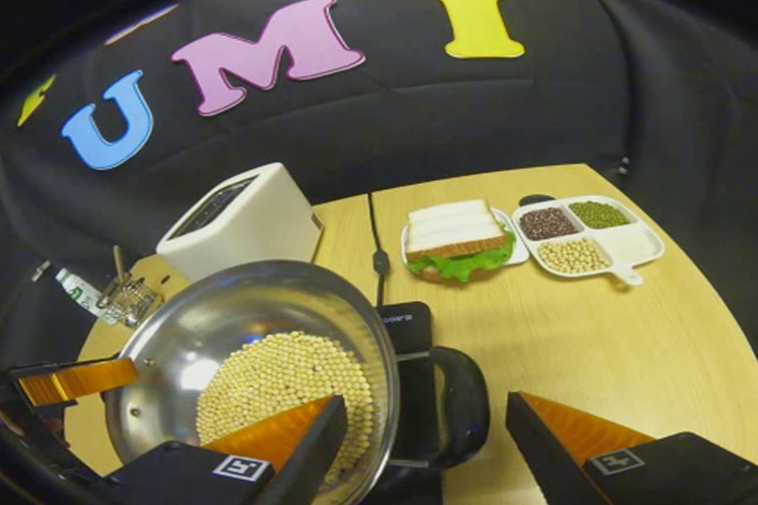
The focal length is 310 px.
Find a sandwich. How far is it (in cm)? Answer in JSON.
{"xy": [457, 237], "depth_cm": 26.5}
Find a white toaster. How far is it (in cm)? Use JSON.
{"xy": [252, 222], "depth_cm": 26.9}
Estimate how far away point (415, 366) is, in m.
0.20
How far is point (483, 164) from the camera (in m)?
0.57
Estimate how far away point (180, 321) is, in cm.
19.7
